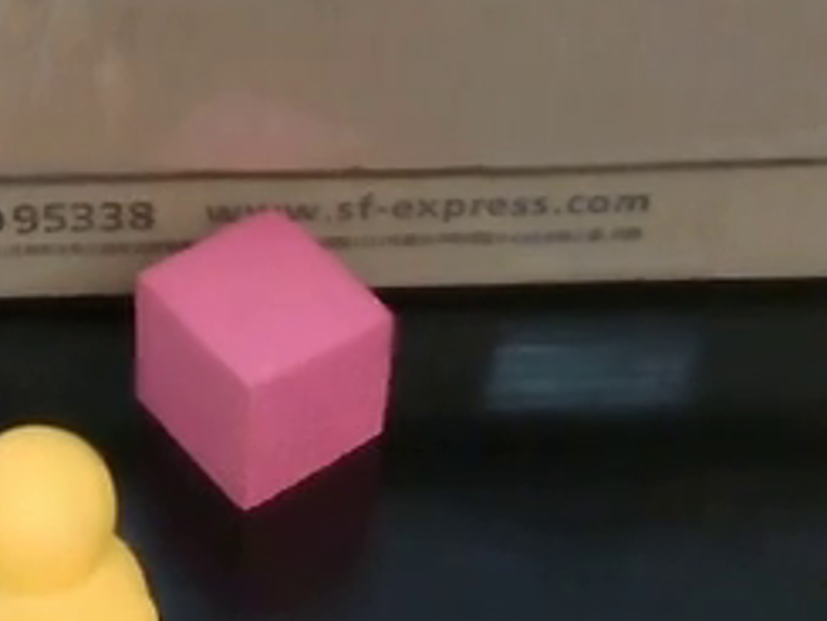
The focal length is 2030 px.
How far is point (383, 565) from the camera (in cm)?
37.9
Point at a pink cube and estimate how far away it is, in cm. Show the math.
Pixel: (264, 356)
Edges: (200, 241), (328, 468)
Span in the image = √((328 − 200)² + (468 − 241)²) = 261 px
True span ≈ 5.0 cm
Depth = focal length × true span / span in the image = 2030 × 5.0 / 261 = 38.9 cm
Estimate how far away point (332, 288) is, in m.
0.388
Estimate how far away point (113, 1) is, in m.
0.376
